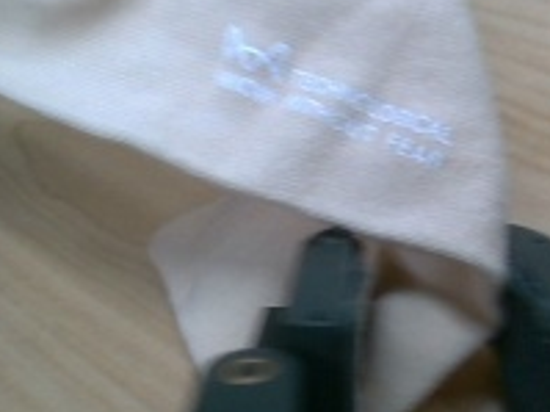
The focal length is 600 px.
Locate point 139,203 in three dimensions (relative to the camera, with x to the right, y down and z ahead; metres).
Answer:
(-0.032, 0.000, 0.155)

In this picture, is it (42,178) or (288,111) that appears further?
(42,178)

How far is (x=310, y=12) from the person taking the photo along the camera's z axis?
9.3 centimetres

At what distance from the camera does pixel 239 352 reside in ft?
0.24

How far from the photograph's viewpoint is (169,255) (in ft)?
0.46

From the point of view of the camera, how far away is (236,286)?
115 mm

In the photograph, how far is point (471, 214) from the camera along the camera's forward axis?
80 millimetres

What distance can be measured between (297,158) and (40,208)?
99 mm

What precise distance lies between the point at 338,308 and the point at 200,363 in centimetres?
4.8

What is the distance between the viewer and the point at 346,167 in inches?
3.43

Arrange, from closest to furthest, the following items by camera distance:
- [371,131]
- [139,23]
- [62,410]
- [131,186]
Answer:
[371,131] → [139,23] → [62,410] → [131,186]

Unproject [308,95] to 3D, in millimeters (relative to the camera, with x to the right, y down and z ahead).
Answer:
(5, -16, 91)

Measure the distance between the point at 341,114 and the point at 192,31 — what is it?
3.0 cm

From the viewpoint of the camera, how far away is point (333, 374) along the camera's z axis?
7.2 cm

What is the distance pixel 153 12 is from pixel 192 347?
60 mm

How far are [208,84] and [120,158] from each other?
75 mm

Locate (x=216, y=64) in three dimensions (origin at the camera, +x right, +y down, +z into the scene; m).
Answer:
(-0.009, -0.022, 0.099)

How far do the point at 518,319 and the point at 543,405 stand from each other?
12 millimetres

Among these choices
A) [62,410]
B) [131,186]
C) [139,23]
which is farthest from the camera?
[131,186]

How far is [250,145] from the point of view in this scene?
0.09 metres

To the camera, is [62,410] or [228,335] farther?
[62,410]

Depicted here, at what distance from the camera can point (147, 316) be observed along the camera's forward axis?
0.14 meters

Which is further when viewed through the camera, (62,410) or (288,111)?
(62,410)
